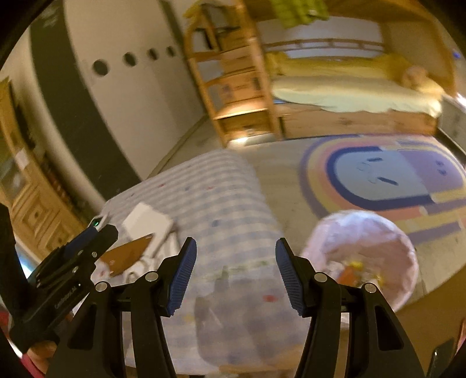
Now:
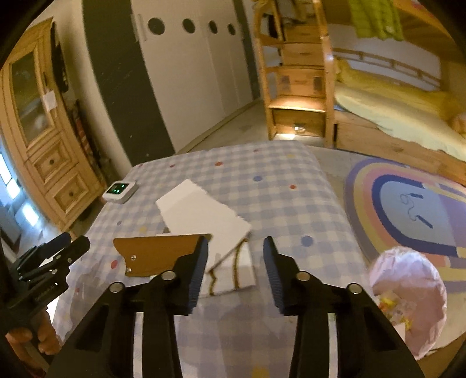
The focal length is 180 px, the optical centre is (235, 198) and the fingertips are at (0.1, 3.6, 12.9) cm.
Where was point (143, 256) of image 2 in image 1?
[119, 259]
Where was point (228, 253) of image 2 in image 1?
[162, 243]
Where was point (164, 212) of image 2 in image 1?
[129, 229]
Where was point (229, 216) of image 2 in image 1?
[164, 219]
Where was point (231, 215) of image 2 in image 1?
[163, 218]
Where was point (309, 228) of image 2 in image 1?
[219, 213]
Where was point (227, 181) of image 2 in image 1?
[167, 196]
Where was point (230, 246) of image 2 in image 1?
[162, 237]
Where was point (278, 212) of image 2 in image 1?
[198, 209]
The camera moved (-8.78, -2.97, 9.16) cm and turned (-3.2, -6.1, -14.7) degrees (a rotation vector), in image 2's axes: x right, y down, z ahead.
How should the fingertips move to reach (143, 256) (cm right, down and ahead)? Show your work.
Match in image 1: (119, 259)
Lens distortion: noticeable, but triangulation still works here
Corrected for the turn = (119, 259) rotated by (3.2, 6.1, 14.7) degrees = (136, 218)
Shift in y = 218 − 256 = -38 px
Pixels from centre = 218 − 198 = 20 px
Depth = (focal length × move down − pixels from centre × move ahead) / shift = (180 × (-2.97) − 20 × 9.16) / (-38) = (-534.6 − 183.2) / (-38) = -717.8 / (-38) = 18.9 cm
Right of the camera ≈ -11.1 cm
Down from the camera ≈ 7.0 cm
Offset = (right, down, depth) − fingertips = (-11.1, 7.0, 18.9) − (0.1, 3.6, 12.9) = (-11.2, 3.4, 6.0) cm
Would closing now pinch that exact spot? no
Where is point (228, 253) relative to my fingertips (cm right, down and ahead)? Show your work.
Match in image 1: (162, 243)
Lens distortion: too large to triangulate
Estimated depth ≈ 17.7 cm
Right of the camera ≈ -0.7 cm
Down from the camera ≈ 5.7 cm
Offset = (right, down, depth) − fingertips = (-0.7, 5.7, 17.7) − (0.1, 3.6, 12.9) = (-0.8, 2.1, 4.8) cm
Would closing now pinch that exact spot? no
